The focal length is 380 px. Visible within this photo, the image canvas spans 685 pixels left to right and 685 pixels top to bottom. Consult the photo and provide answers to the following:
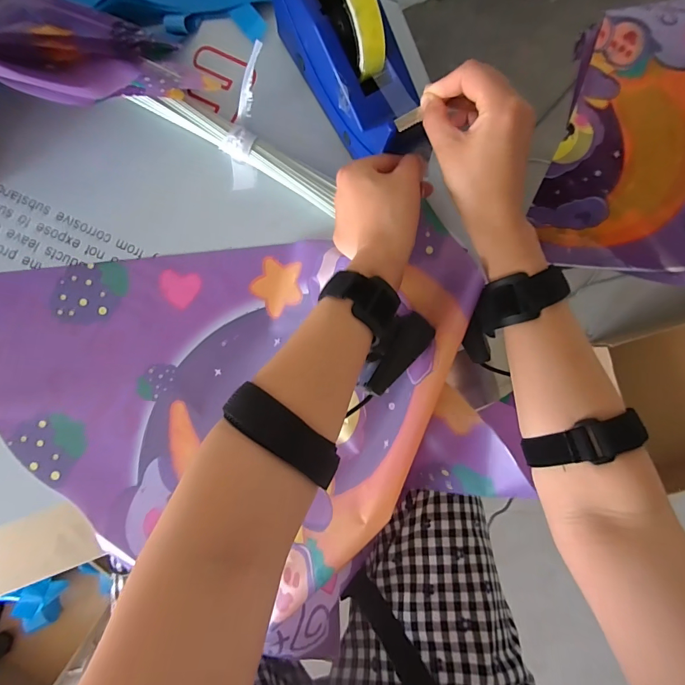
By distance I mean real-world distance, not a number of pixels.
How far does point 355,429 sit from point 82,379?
0.922ft

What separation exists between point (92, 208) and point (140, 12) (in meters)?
0.21

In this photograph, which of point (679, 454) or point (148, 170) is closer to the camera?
point (148, 170)

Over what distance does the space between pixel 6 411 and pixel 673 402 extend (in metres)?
1.27

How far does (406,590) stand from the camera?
15.40 inches

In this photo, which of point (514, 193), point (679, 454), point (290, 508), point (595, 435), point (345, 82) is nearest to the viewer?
point (290, 508)

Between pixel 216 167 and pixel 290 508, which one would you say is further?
pixel 216 167

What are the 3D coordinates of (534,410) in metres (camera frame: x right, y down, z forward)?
(0.137, 0.047, 0.271)

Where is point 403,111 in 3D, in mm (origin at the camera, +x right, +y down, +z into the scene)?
(51, -192, 302)

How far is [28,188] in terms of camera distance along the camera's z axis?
15.58 inches

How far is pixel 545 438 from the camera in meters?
0.26

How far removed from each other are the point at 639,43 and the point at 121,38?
57.8 cm

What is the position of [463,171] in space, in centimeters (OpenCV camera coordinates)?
(8.9, -12.7, 27.1)

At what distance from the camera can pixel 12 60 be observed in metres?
0.33

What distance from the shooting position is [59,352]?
39.4 cm

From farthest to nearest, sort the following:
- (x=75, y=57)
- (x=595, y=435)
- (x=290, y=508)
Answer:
(x=75, y=57), (x=595, y=435), (x=290, y=508)

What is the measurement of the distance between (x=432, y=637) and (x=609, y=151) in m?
0.54

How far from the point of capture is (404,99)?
304 millimetres

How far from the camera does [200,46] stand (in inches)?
15.55

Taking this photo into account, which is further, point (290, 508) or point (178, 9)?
point (178, 9)

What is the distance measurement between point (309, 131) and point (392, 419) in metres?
0.35

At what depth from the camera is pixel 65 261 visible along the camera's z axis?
398mm

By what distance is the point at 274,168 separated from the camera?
0.39 metres
